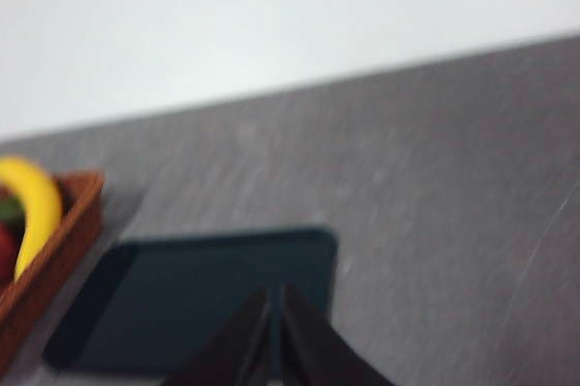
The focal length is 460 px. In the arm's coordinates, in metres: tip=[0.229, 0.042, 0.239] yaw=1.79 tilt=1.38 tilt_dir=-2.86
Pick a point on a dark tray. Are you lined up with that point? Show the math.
Dark tray: pixel (204, 293)
Going straight down, the gripper lands: below the picture
Gap right in the picture ≈ -0.136 m
Gap up in the picture ≈ 0.229 m
Picture right, in the arm's axes = (cos(yaw), sin(yaw)) = (cos(1.79), sin(1.79)) = (-0.217, 0.976)
Picture up, in the arm's axes = (-sin(yaw), cos(yaw)) = (-0.976, -0.217)
Move = gap right · picture right + gap up · picture up = -0.136 · (-0.217, 0.976) + 0.229 · (-0.976, -0.217) = (-0.194, -0.182) m
Target = tip + move = (0.229, 0.042) + (-0.194, -0.182) = (0.035, -0.140) m
Distance to move = √((-0.194)² + (-0.182)²) = 0.266 m
Lined up (within 0.02 m)? 0.266 ≥ 0.02, so no
